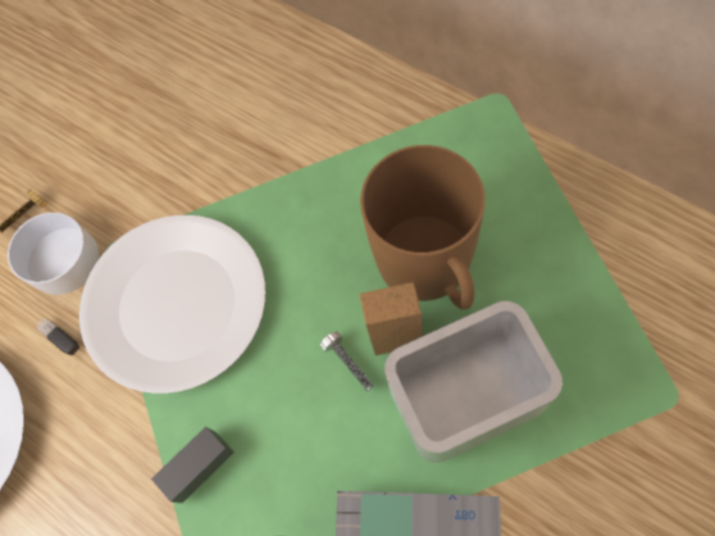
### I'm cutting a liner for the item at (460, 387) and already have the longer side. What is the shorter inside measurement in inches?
2.6 in

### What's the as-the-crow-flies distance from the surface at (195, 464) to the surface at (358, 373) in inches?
5.7 in

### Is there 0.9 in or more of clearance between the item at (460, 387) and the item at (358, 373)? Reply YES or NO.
NO

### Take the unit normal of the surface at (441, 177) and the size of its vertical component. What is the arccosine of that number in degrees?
89 degrees

